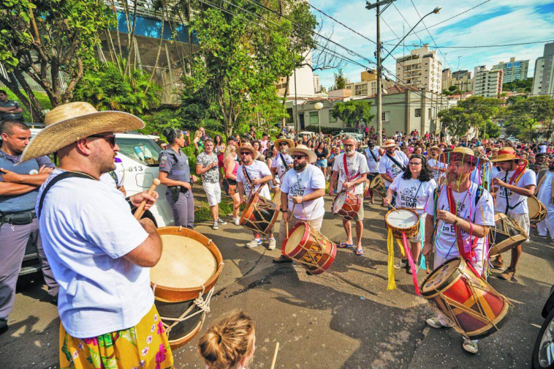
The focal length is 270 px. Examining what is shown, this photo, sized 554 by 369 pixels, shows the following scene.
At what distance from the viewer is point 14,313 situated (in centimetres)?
340

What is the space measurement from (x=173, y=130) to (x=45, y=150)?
3391 mm

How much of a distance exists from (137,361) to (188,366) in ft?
4.15

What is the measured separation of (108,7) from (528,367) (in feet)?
34.6

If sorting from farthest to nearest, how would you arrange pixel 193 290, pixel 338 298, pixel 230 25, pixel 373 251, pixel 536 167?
pixel 230 25 → pixel 536 167 → pixel 373 251 → pixel 338 298 → pixel 193 290

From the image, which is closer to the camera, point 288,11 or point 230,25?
point 230,25

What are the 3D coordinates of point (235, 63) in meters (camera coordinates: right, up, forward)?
(-1.47, 4.26, 9.55)

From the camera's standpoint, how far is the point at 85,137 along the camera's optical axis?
4.78ft

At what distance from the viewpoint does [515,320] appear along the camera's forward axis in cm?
318

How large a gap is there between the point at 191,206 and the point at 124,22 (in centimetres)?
1502

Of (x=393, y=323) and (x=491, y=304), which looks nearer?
(x=491, y=304)

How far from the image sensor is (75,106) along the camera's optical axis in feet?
4.98

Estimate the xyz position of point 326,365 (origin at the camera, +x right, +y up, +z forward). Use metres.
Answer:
(0.48, -1.76, 2.62)

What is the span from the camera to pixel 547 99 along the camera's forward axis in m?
43.7

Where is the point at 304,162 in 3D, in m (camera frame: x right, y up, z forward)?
(0.42, 0.34, 4.15)

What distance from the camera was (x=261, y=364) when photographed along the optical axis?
2.68 m

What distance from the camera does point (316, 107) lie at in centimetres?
2002

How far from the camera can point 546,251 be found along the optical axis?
5078 millimetres

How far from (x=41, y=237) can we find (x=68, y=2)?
6883mm

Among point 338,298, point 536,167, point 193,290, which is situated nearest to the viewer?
point 193,290

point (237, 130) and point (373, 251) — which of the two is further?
point (237, 130)

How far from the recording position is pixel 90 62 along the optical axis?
25.1 feet

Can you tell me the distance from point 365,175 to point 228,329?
157 inches
